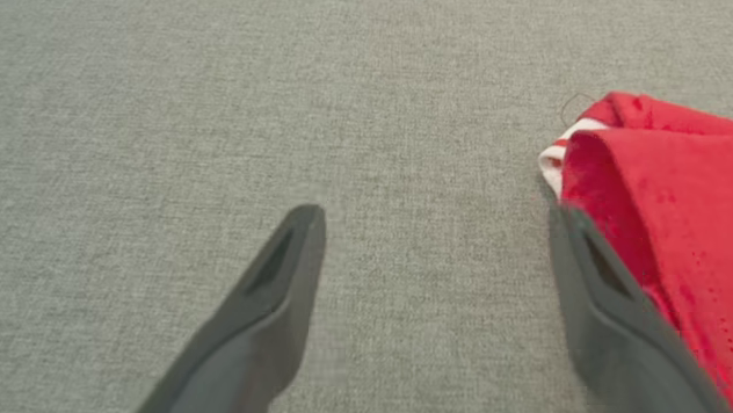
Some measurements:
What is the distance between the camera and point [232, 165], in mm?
204 millimetres
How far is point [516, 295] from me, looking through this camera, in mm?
164 millimetres
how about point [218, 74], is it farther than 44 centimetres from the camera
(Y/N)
N
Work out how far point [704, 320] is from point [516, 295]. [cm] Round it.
5 centimetres
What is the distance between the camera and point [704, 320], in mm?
131 millimetres
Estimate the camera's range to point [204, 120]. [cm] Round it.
22 centimetres
